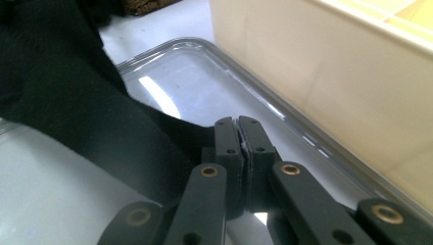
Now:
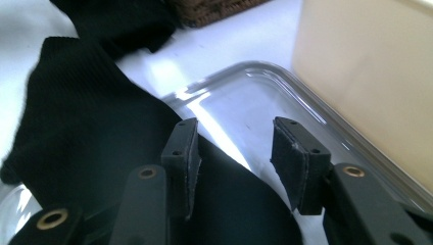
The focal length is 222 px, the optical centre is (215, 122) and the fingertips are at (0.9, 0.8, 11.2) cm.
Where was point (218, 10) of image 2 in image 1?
[156, 0]
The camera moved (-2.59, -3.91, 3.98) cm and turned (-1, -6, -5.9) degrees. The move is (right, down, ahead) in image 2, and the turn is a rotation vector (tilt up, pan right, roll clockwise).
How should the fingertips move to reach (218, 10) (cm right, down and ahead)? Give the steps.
Same point in image 1: (156, 0)
Lens distortion: small
With the camera's turn undone = (156, 0) rotated by (1, 6, 5.9) degrees = (193, -7)
Shift in x = 193 − 218 = -25 px
Pixels from centre = 193 − 215 = -22 px
Depth = (focal length × move right − pixels from centre × move ahead) ÷ shift = (222 × (-2.59) − (-22) × 3.98) ÷ (-25) = (-574.98 − (-87.56)) ÷ (-25) = -487.42 ÷ (-25) = 19.5 cm
Right of the camera = (x − centre x) × depth ÷ focal length = (218 − 215) × 19.5 ÷ 222 = 0.3 cm
Down from the camera = (y − centre y) × depth ÷ focal length = (10 − 122) × 19.5 ÷ 222 = -9.8 cm
From the fingertips = (right, down, depth) − fingertips = (0.3, -9.8, 19.5) − (0.9, 0.8, 11.2) = (-0.6, -10.6, 8.3) cm
Between the fingers? no
